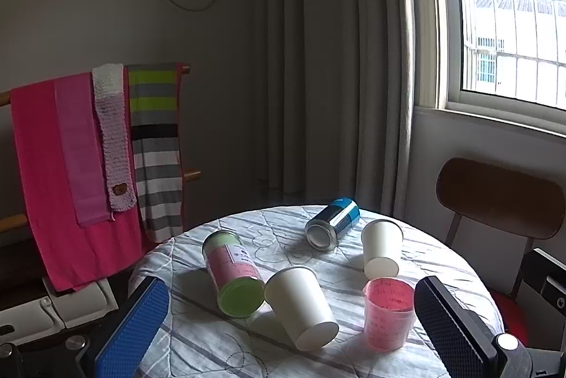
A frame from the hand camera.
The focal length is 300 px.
Q: If the wrist camera were rolled a half turn about its viewing axis before the shot, which side of the pink plastic cup at <391, 316> would the white paper cup at <294, 296> appear on, right or left?
Options: left | right
A: right
Q: To wedge a folded napkin into the gap between the pink plastic cup at <391, 316> and the white paper cup at <294, 296>, which side of the white paper cup at <294, 296> should it go against, from the camera's view: right or left?
Options: right | left
A: right
